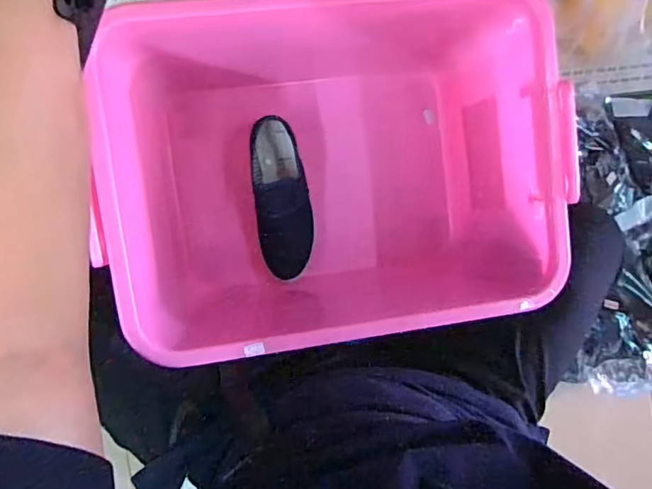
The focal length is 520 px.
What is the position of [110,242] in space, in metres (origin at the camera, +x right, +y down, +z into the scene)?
(-0.235, -0.002, 0.562)

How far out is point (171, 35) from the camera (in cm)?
64.5

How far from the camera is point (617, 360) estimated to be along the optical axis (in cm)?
93.6

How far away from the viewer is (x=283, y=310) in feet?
2.83

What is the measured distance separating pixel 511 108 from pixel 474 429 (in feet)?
1.51

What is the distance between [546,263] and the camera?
653 mm

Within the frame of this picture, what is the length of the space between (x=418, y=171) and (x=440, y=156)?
47 mm

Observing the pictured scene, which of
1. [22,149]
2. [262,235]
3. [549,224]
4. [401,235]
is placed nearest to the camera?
[22,149]

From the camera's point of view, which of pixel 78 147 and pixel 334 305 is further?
pixel 334 305

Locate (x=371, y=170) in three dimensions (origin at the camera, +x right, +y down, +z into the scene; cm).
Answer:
(8.0, -13.0, 90.2)

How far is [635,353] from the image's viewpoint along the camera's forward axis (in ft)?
3.04

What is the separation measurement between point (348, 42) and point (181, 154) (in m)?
0.32

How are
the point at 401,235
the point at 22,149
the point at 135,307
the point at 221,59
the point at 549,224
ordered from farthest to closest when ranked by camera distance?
1. the point at 401,235
2. the point at 221,59
3. the point at 549,224
4. the point at 135,307
5. the point at 22,149

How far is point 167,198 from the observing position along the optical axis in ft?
2.58

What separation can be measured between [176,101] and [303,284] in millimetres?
361

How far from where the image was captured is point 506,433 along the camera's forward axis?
0.39 m

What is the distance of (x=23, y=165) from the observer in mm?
232

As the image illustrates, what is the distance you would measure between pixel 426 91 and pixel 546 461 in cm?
68.4

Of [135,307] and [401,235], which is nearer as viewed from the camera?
[135,307]

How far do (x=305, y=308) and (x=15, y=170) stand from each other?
0.67 m

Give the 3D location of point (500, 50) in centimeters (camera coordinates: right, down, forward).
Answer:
(23.1, -25.7, 68.2)

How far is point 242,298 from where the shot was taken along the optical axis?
33.74 inches

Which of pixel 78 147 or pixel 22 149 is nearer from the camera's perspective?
pixel 22 149
